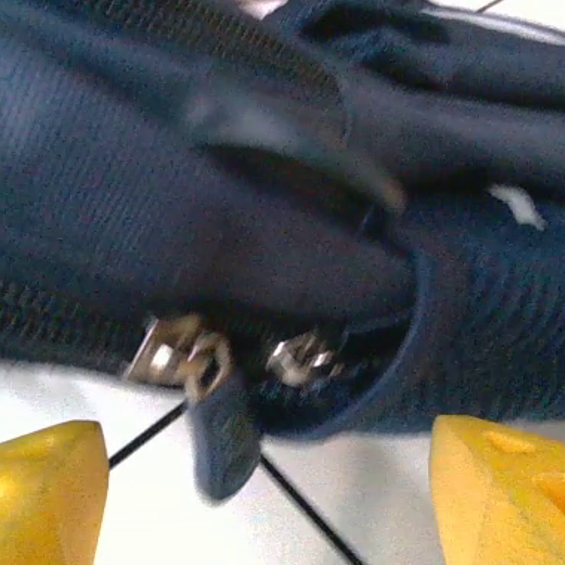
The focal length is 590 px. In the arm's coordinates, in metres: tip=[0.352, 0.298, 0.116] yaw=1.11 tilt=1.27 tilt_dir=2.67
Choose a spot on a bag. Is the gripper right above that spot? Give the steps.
Bag: at (52, 155)
Going straight down, the gripper lands: below the image
Error right in the image ≈ -0.029 m
Error up in the image ≈ 0.019 m
Image right, in the arm's axes = (cos(yaw), sin(yaw)) = (cos(1.11), sin(1.11)) = (0.445, 0.896)
Image up, in the arm's axes = (-sin(yaw), cos(yaw)) = (-0.896, 0.445)
Move = error right × image right + error up × image up = -0.029 × (0.445, 0.896) + 0.019 × (-0.896, 0.445) = (-0.030, -0.018) m
New position = tip + move = (0.352, 0.298) + (-0.030, -0.018) = (0.322, 0.280) m
Length of the move = √((-0.030)² + (-0.018)²) = 0.035 m
Lined up (within 0.02 m)? 0.035 ≥ 0.02, so no
